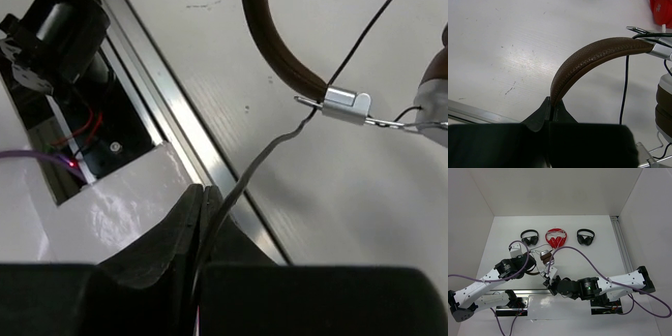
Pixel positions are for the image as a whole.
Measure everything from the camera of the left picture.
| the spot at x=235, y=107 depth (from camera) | 423 mm |
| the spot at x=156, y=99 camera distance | 435 mm |
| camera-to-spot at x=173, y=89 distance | 435 mm |
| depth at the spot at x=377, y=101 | 415 mm |
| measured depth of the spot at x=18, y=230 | 401 mm |
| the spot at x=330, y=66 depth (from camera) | 429 mm |
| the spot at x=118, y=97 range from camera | 428 mm |
